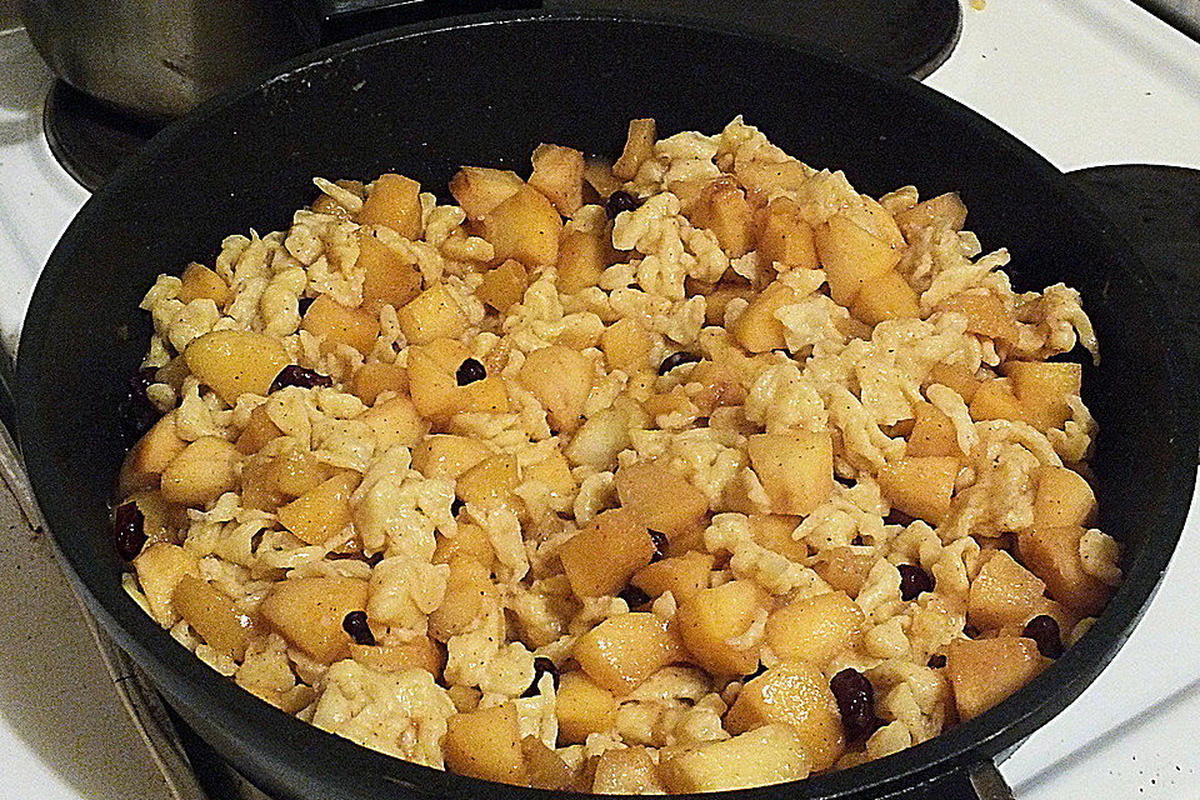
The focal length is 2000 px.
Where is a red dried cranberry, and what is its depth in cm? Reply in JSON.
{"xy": [855, 704], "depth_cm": 43.6}
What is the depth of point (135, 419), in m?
0.50
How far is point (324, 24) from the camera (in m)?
0.58
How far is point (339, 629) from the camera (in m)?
0.45
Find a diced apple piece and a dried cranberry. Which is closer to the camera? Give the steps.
Diced apple piece: pixel (739, 763), depth ≈ 41.6 cm
Dried cranberry: pixel (138, 405), depth ≈ 50.2 cm
Depths: 41.6 < 50.2
Closer: diced apple piece
